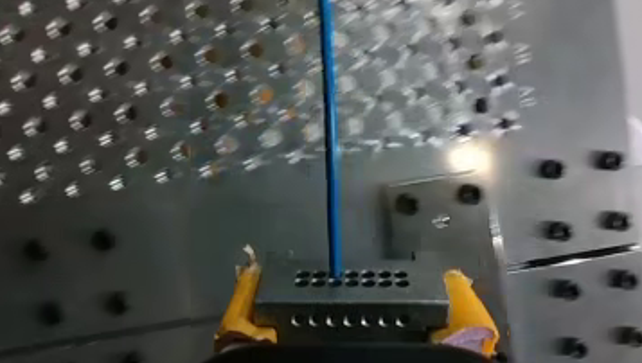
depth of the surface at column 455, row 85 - 253 millimetres
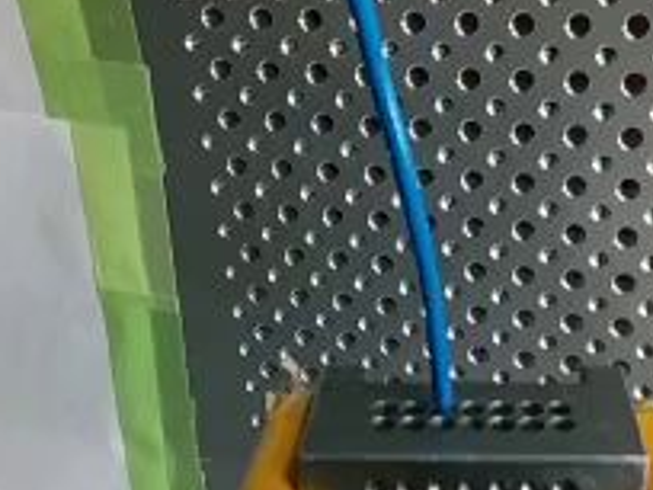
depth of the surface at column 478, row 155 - 368 millimetres
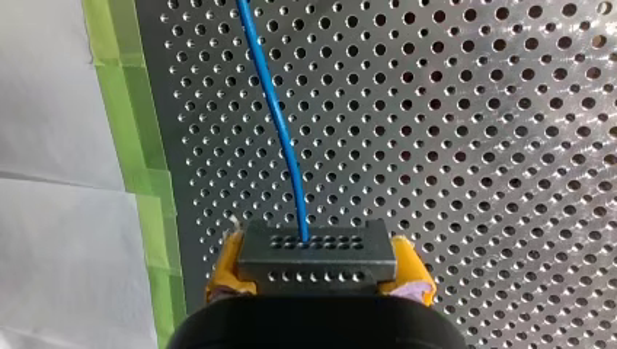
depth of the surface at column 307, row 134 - 359 millimetres
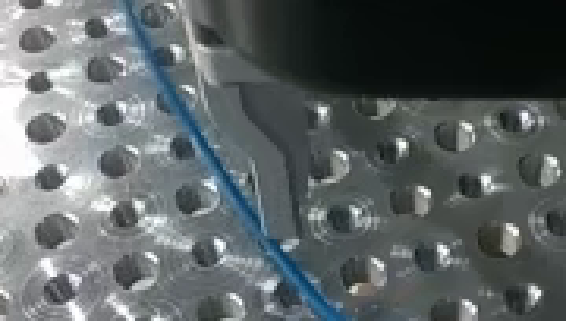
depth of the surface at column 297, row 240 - 194 millimetres
